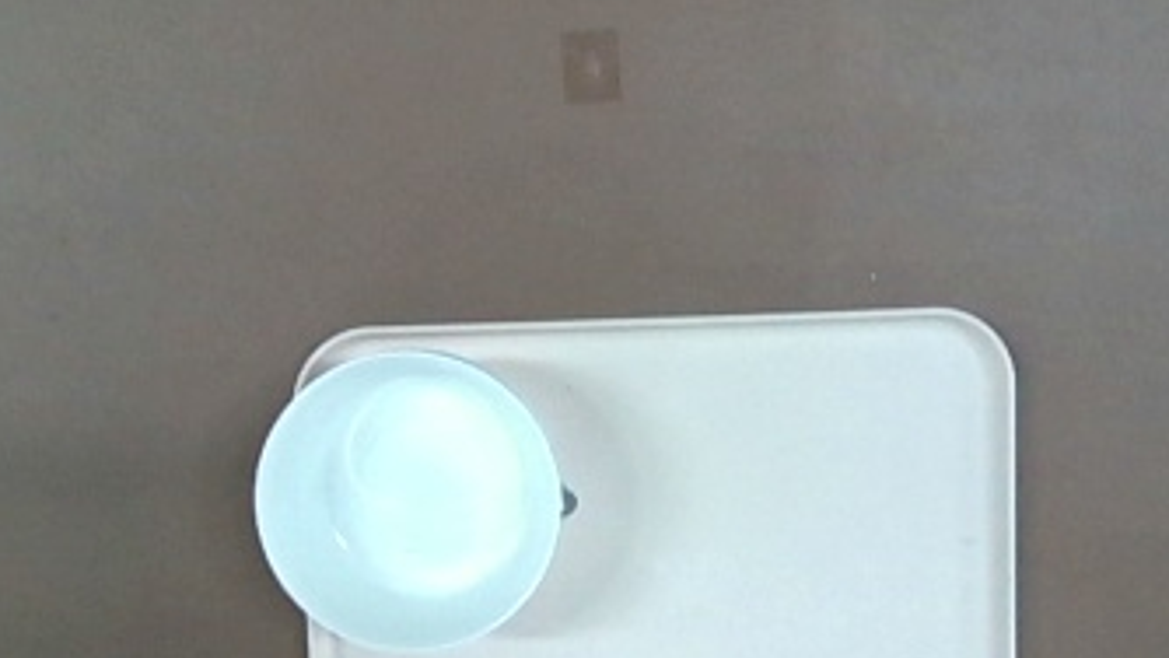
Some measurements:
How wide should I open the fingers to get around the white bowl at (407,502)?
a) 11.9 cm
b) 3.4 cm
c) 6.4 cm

a

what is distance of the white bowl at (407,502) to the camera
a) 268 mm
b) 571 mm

b

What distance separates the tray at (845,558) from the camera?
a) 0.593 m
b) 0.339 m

a

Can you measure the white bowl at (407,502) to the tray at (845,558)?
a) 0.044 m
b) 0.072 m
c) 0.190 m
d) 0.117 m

c

